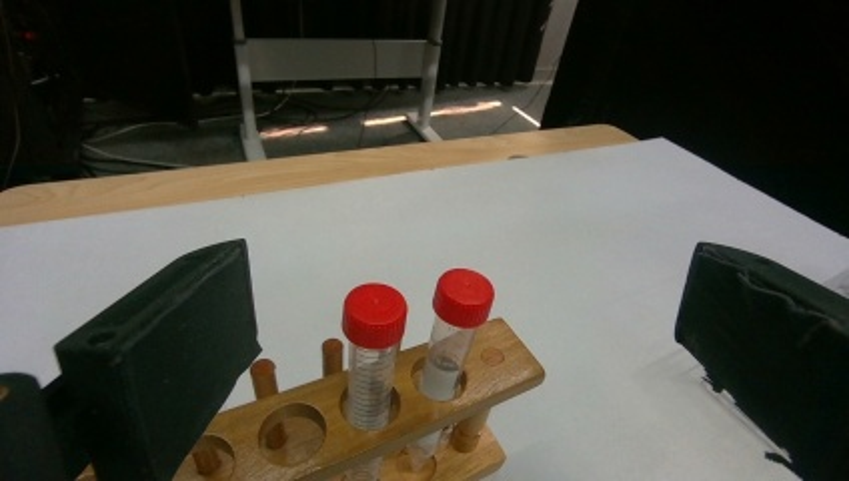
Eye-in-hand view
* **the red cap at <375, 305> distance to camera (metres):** 0.140
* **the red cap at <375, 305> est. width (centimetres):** 1.9
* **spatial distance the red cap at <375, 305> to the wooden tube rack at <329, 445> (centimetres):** 5.4
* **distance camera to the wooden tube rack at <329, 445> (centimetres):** 15.0
